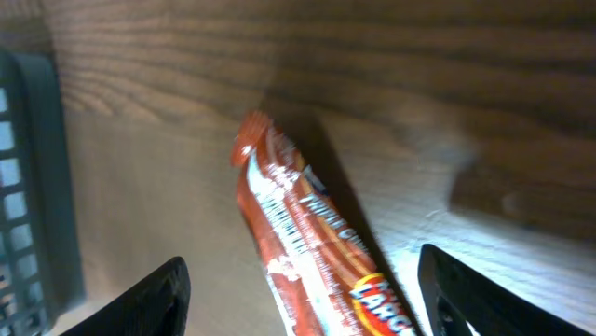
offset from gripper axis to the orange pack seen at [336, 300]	right: 1.6 cm, then down: 2.6 cm
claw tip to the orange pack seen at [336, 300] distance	3.4 cm
